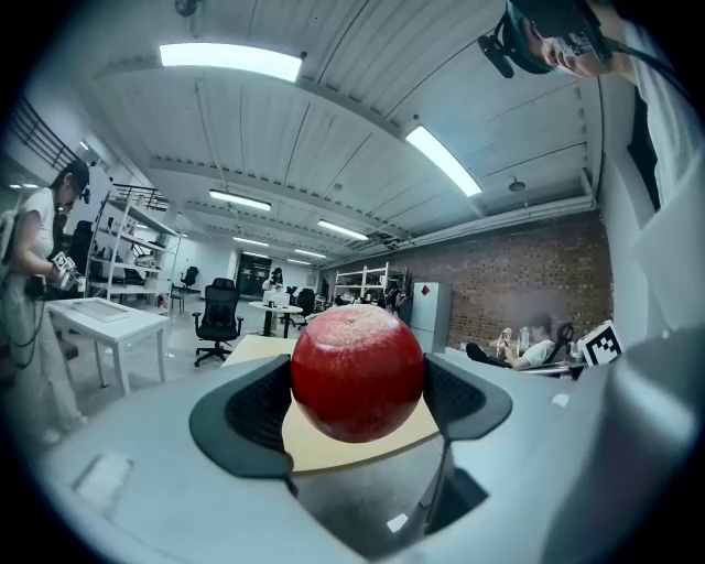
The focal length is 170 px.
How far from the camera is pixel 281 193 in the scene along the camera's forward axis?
101.18 inches

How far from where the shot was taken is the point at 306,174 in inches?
90.49

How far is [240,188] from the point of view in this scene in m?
2.62

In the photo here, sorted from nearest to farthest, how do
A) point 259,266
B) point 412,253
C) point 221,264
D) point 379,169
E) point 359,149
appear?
point 359,149, point 379,169, point 412,253, point 221,264, point 259,266

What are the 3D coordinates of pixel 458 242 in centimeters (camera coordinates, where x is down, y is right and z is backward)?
(-70.3, 205.8, -294.9)

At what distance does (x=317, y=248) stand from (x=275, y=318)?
9.140 ft

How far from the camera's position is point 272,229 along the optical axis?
4.63 meters

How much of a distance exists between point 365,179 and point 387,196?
551 millimetres

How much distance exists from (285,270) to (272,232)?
4.575 ft

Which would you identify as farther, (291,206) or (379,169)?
(291,206)

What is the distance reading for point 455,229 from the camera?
8.588 feet

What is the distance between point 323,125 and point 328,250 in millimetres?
4256

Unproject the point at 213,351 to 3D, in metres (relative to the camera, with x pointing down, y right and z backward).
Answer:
(0.994, -1.907, -1.726)

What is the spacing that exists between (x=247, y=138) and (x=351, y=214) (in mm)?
2223

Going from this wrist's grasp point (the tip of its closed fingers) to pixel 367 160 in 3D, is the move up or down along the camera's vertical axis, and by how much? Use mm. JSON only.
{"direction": "up", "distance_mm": 1598}

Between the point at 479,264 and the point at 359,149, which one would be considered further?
the point at 479,264

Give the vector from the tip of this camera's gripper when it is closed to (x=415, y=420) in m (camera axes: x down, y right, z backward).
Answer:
(0.408, 0.189, -0.314)

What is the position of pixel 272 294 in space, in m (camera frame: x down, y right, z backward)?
(0.279, -1.396, -2.644)

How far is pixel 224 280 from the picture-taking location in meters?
2.05

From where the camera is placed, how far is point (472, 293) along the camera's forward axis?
2594 mm

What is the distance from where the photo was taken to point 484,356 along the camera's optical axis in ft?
4.26

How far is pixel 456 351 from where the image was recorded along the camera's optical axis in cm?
260.7

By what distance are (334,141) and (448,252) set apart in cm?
284.3

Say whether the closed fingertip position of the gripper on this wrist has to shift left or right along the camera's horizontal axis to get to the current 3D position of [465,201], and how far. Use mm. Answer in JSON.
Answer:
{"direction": "right", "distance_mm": 1632}

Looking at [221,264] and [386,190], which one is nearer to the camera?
[386,190]

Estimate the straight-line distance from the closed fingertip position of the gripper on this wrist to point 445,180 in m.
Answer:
2.38

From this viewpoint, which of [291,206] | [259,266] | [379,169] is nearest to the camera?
[379,169]
